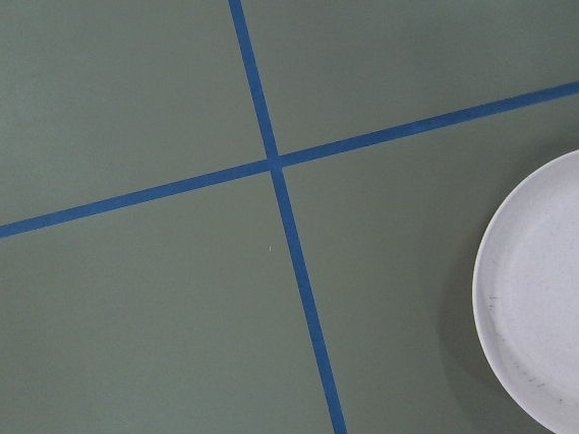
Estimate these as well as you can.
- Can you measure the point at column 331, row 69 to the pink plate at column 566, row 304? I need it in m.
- Roughly 0.268 metres.
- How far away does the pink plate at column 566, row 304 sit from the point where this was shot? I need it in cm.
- That's 37.5 centimetres.
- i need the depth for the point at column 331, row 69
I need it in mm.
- I'd say 394 millimetres.
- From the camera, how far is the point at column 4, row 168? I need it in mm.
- It's 401 millimetres away.
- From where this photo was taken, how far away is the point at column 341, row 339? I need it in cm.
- 38.3 centimetres from the camera.
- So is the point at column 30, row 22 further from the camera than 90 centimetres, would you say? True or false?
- false
